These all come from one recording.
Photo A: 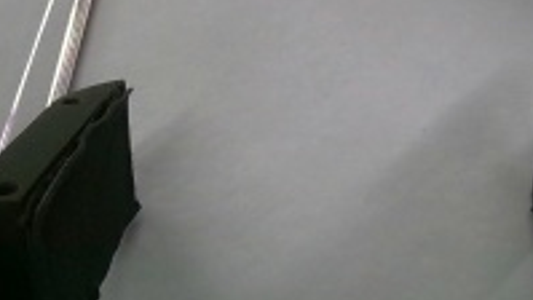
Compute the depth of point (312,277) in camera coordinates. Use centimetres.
10.4 centimeters

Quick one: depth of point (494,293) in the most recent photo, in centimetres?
10.2 centimeters

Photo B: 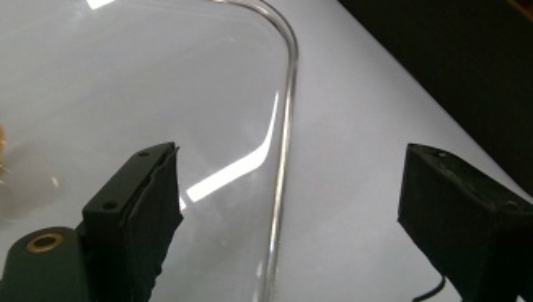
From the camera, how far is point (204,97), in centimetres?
17.8 centimeters

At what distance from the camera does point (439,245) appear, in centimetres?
8.4 centimeters

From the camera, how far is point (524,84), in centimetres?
14.5 centimeters

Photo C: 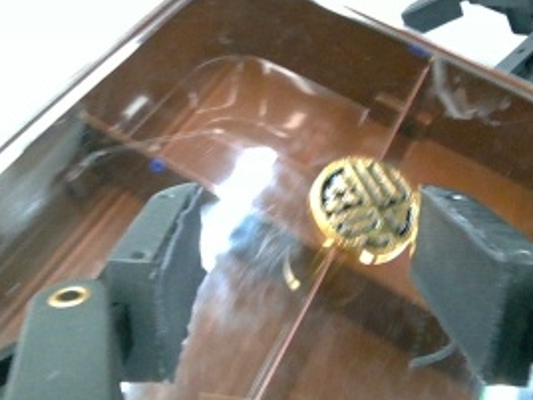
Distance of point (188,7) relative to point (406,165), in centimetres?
14.5 centimeters

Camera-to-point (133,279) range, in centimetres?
7.3 centimeters

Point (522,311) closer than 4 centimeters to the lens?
no

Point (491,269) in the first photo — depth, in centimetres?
10.3 centimeters

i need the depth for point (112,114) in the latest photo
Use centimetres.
20.8 centimeters

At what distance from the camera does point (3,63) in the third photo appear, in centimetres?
26.2 centimeters

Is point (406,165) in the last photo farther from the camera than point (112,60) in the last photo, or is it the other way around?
point (406,165) in the last photo

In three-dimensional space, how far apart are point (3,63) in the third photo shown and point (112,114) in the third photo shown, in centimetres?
11.0 centimeters

